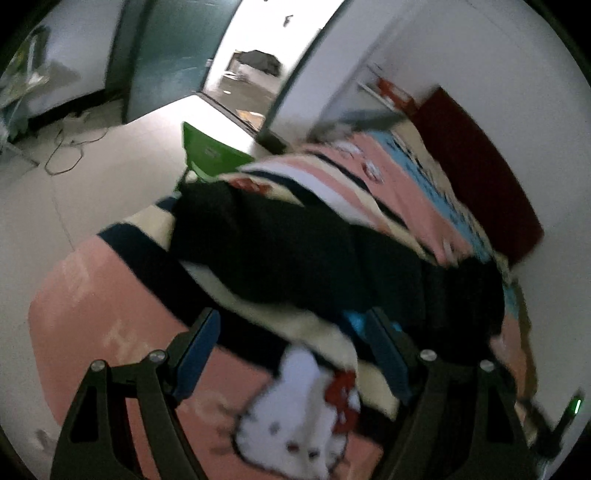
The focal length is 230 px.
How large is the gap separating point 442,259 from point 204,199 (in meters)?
0.583

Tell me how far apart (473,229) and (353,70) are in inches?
45.91

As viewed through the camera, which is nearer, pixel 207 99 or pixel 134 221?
pixel 134 221

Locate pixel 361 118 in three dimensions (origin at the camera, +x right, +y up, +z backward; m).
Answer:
(0.446, 0.834, -1.243)

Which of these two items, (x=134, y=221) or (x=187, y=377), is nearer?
(x=187, y=377)

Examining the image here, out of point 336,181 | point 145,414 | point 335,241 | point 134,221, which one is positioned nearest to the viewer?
point 145,414

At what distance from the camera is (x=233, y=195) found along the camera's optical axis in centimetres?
22.7

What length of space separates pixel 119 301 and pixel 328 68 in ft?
4.021

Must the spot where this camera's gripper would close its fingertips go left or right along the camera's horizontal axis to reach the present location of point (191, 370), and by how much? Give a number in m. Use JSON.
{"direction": "left", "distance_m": 0.040}

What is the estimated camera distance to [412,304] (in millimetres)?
260

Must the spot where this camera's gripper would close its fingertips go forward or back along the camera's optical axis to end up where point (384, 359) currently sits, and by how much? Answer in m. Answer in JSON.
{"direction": "back", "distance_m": 0.048}

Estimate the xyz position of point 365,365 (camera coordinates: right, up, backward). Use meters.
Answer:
(0.082, -0.132, -0.223)

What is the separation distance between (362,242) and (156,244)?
0.237 m

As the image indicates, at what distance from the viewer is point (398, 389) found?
65 millimetres

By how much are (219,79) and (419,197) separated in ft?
5.847

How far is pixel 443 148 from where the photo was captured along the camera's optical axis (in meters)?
1.184

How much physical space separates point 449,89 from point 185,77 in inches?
71.24

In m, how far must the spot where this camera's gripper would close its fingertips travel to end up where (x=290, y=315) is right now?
0.078

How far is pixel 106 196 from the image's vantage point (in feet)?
2.176

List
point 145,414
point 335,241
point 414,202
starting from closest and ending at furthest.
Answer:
point 145,414 → point 335,241 → point 414,202

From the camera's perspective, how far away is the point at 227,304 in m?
0.180

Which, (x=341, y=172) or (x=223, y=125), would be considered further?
(x=223, y=125)

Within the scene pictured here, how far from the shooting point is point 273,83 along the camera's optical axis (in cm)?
181.3

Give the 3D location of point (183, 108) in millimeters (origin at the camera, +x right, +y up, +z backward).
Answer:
(-714, 921, -1166)

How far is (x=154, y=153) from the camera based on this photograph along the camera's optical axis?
0.880 meters

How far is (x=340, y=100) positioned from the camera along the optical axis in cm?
102.9

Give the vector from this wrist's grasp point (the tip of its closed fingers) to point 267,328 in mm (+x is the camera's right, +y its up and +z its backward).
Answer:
(-21, -33, -53)
